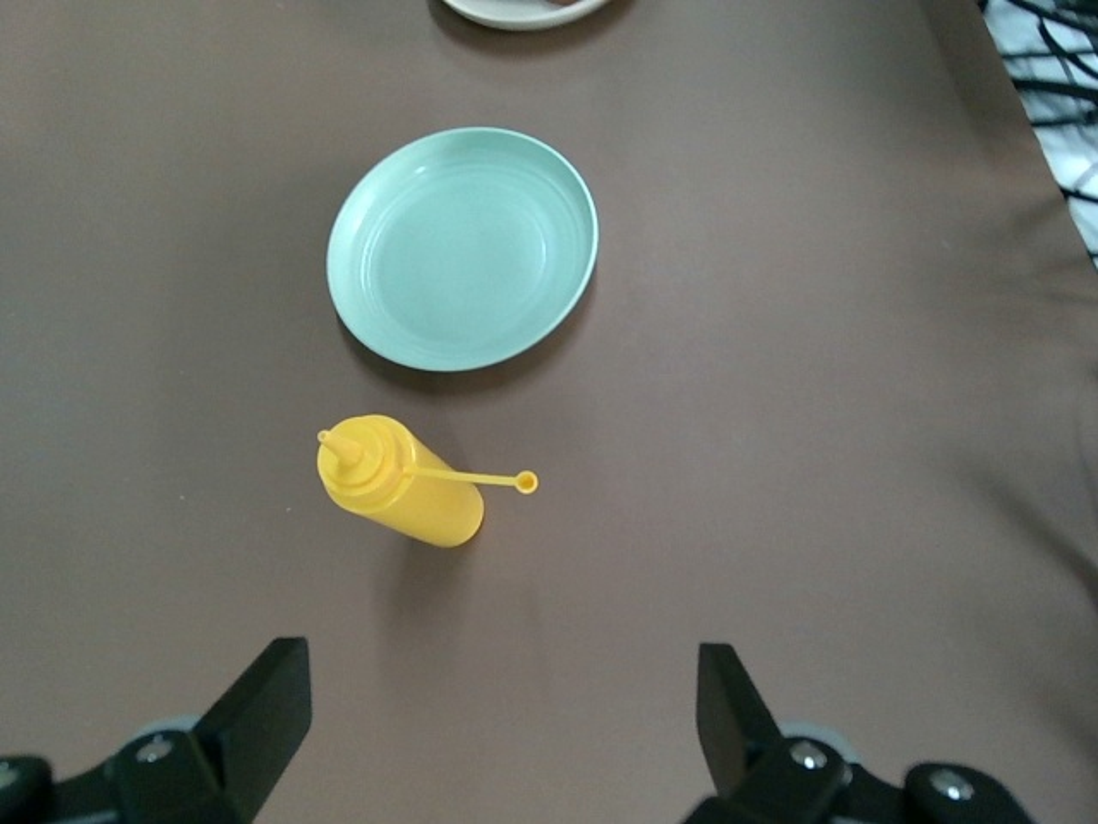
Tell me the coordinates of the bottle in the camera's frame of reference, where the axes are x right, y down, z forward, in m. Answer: (-0.083, 0.018, 0.299)
